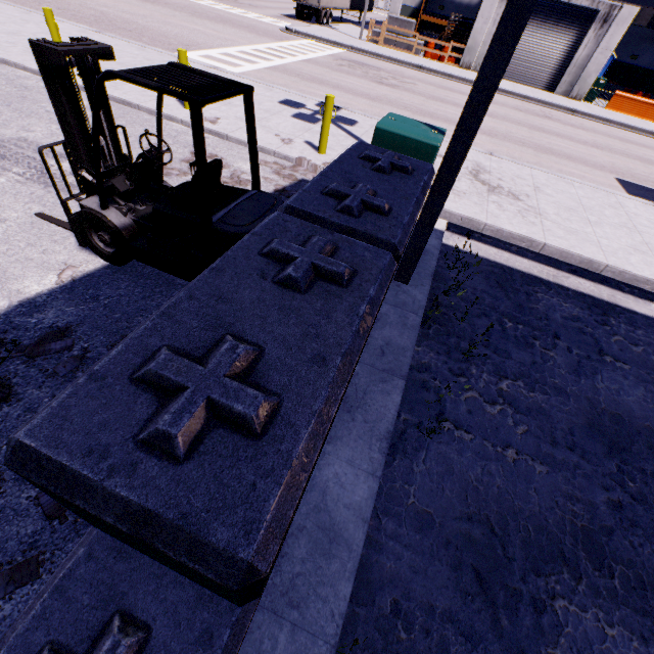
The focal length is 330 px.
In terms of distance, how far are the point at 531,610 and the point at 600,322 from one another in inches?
204

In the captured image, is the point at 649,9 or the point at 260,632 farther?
the point at 649,9

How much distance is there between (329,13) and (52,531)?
4116 centimetres

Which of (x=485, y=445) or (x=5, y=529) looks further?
(x=485, y=445)

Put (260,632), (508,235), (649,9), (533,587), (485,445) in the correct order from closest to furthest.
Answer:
(260,632)
(533,587)
(485,445)
(508,235)
(649,9)

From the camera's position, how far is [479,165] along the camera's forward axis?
9.48 m

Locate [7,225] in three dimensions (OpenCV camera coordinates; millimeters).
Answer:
(-4402, -1402, 4508)

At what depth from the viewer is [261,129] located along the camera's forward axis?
8.35 m

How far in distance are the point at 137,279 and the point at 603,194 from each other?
1231cm

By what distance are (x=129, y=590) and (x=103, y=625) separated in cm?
14

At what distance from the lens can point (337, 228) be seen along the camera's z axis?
93.4 inches

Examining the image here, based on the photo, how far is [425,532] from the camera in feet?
11.5

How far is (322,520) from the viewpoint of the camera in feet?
9.25

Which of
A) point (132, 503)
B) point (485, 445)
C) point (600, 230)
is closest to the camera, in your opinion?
point (132, 503)

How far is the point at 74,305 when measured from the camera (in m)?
3.79

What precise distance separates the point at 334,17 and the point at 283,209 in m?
50.8

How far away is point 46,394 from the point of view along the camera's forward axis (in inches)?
120

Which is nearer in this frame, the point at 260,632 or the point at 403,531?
the point at 260,632

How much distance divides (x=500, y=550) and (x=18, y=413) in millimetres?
4904

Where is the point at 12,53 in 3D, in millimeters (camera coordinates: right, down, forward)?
(-8633, -7510, 8984)

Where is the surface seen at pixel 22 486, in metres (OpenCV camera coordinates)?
(-2.36, 1.24, 2.54)

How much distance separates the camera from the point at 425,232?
466 centimetres

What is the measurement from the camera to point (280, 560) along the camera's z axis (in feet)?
8.46
